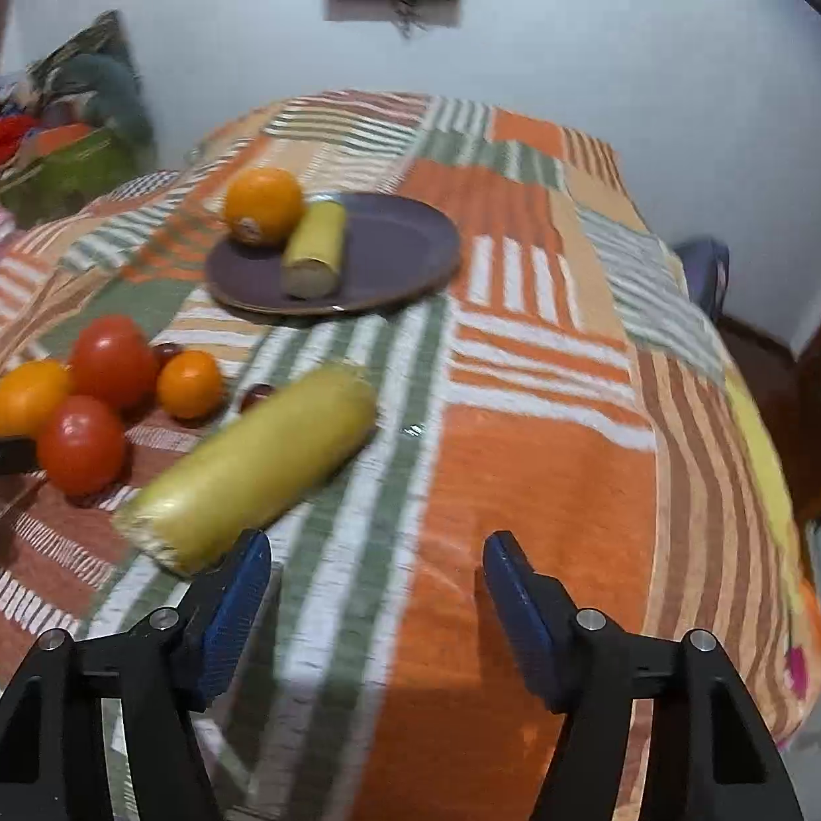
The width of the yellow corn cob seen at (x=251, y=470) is 3.8 cm.
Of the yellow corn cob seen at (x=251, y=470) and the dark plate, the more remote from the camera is the dark plate.
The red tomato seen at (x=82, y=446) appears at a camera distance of 14.4 cm.
